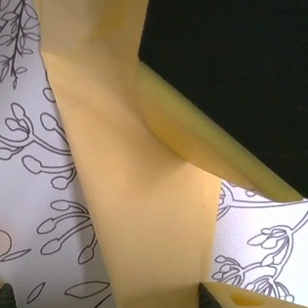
What's the distance to point (156, 80) from the camera position, in centimetres? Answer in a sentence.

The range from the camera to point (156, 80) is 6.3 centimetres.

What's the distance to the yellow paper @ (145, 214) from the camera position, in centimetres? Answer in a sentence.

The range from the camera to the yellow paper @ (145, 214) is 9.6 centimetres.

What's the distance to point (187, 178) from the camera position, in centimetres? Answer in a sentence.

The range from the camera to point (187, 178) is 9.9 centimetres.

What's the distance to point (69, 259) from the camera position, in centimetres? Answer in a sentence.

The range from the camera to point (69, 259) is 9.5 centimetres.

